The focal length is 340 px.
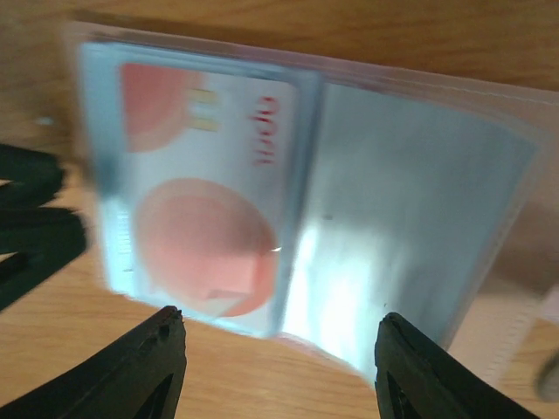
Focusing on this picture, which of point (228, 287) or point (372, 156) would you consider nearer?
point (372, 156)

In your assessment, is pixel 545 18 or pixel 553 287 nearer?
pixel 545 18

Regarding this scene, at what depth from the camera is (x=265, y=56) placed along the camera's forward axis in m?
0.098

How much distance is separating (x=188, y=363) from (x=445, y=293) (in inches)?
4.75

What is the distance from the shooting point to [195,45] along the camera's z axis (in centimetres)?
10.3

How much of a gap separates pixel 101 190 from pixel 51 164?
1.8 centimetres

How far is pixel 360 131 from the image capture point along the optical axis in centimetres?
9.6

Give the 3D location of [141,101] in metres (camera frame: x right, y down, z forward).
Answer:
(-0.042, -0.032, 0.104)

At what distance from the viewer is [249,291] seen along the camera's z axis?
0.392ft

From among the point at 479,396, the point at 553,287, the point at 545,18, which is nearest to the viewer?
the point at 479,396

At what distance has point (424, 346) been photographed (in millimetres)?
72

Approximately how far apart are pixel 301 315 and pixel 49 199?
0.339ft

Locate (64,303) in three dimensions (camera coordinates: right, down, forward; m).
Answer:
(-0.109, 0.049, 0.172)

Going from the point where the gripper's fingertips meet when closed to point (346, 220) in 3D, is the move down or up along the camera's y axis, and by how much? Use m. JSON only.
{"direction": "up", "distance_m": 0.029}

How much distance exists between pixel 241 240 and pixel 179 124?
0.135ft

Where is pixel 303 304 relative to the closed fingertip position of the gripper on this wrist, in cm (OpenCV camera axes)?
(0.7, 0.2, 2.7)

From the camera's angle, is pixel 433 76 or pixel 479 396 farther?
pixel 433 76

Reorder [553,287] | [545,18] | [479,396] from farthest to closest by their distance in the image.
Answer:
[553,287] > [545,18] > [479,396]

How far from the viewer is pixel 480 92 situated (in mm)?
87

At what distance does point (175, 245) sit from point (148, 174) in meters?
0.027

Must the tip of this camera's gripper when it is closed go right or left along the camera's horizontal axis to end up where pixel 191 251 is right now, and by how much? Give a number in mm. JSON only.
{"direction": "left", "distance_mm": 32}

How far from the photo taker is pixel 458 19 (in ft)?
0.270

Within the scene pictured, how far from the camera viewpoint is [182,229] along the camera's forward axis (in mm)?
117

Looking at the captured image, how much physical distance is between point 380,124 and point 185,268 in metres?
0.082

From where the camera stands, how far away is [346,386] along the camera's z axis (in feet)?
0.460

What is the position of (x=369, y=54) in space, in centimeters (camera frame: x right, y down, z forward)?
(2.4, -4.1, 9.1)

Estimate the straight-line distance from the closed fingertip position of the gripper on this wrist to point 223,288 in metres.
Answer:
0.034
